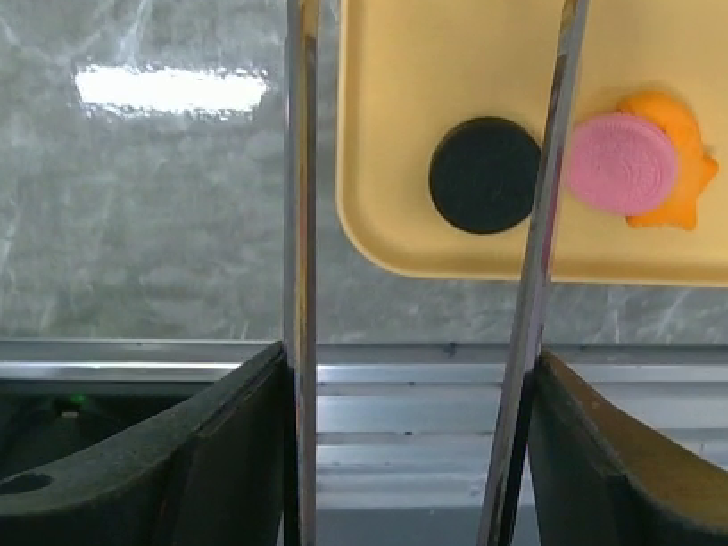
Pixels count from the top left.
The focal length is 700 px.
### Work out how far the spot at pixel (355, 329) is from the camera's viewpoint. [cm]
The distance from the camera to the spot at pixel (355, 329) is 31.4cm.

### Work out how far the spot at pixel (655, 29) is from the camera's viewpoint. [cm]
The distance from the camera to the spot at pixel (655, 29) is 25.0cm.

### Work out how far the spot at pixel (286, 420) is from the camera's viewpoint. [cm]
The distance from the camera to the spot at pixel (286, 420) is 13.7cm.

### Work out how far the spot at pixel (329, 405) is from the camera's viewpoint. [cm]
The distance from the camera to the spot at pixel (329, 405) is 33.1cm.

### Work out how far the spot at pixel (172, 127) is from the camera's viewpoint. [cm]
The distance from the camera to the spot at pixel (172, 127) is 27.2cm.

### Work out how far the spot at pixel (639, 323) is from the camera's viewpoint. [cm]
The distance from the camera to the spot at pixel (639, 323) is 31.4cm.

